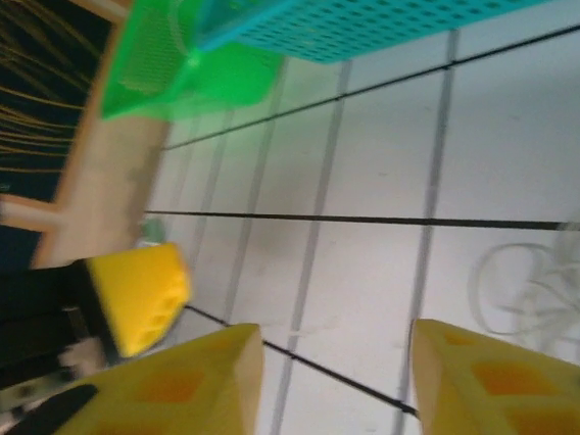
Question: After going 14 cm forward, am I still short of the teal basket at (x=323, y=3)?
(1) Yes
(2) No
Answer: 1

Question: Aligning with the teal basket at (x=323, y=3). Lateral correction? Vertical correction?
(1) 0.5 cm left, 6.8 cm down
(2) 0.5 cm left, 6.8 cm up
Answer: 2

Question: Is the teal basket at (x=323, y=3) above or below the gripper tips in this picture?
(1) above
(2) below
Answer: 1

